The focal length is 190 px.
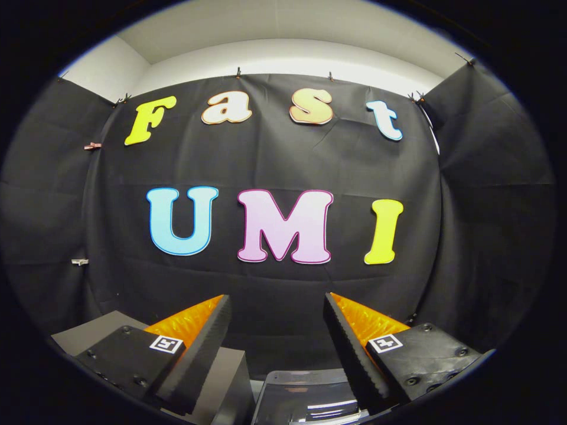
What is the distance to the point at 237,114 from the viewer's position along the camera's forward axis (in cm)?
75.5

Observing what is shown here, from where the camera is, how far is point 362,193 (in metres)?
0.734

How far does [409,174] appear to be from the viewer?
2.481 feet

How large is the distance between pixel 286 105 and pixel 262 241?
0.693 m

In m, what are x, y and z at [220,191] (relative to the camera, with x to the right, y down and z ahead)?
(-0.242, -0.094, 0.711)

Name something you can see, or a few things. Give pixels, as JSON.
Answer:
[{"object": "glossy dark see-through panel", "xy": [304, 395]}]

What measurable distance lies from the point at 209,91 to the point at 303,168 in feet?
2.325

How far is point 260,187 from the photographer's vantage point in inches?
28.30

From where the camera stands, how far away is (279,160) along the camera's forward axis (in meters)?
0.733

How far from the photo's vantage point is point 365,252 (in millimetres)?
711

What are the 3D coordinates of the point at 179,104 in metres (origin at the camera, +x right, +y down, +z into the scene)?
(-0.539, -0.661, 0.751)

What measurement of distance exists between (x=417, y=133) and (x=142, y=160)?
1417mm

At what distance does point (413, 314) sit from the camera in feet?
2.277

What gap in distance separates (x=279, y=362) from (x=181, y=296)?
0.570m

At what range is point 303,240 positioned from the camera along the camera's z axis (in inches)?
27.62
